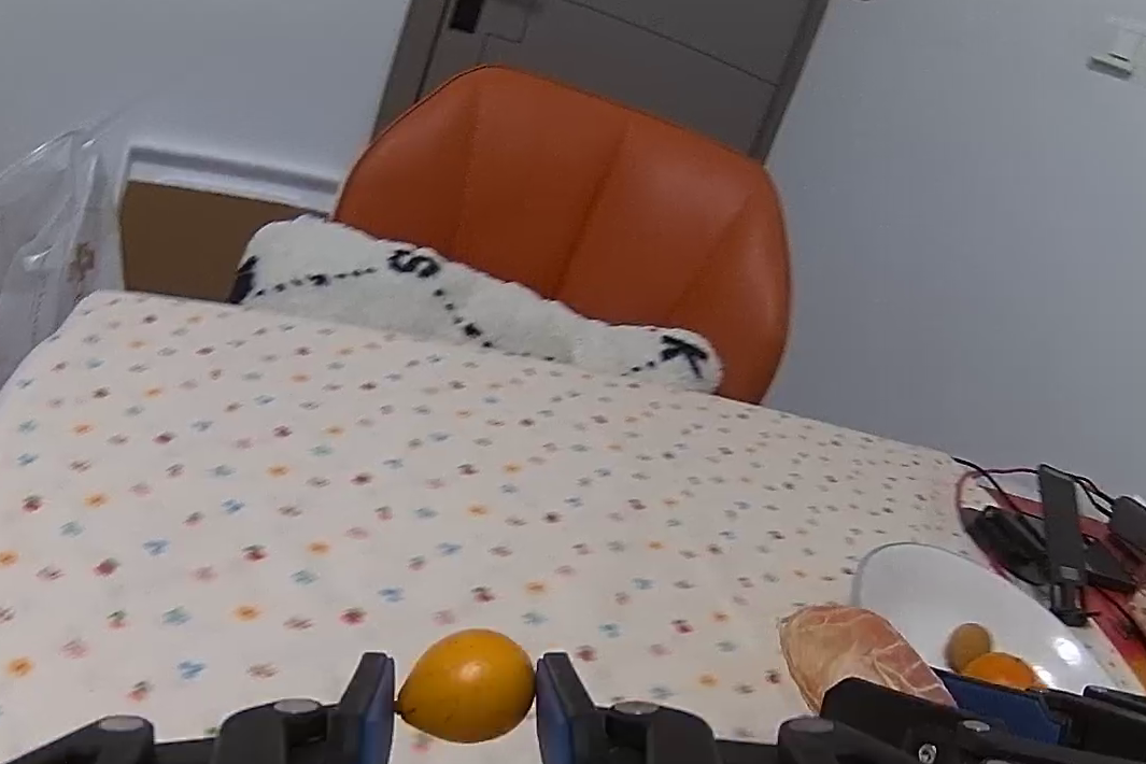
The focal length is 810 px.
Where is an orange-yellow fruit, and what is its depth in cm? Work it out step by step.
Location: (469, 688)
Endpoints: (445, 739), (498, 633)
Span in the image = sqrt((498 - 445)^2 + (739 - 633)^2) = 119 px
True span: about 2.4 cm
Depth = focal length * true span / span in the image = 810 * 2.4 / 119 = 16.3 cm
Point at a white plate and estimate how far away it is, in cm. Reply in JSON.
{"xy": [923, 591], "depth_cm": 37.3}
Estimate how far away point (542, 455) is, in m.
0.421
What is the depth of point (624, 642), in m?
0.315
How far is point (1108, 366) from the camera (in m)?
0.877
